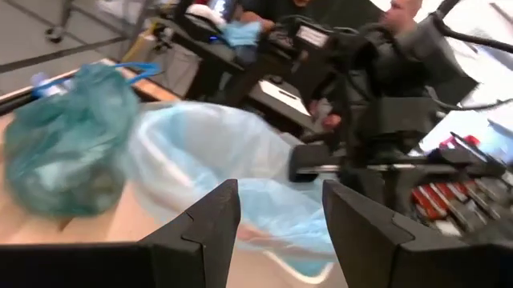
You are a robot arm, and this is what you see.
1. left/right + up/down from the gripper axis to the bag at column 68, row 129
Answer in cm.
Move 28.9 cm to the left and 4.9 cm down.
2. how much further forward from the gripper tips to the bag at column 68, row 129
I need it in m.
0.265 m more.
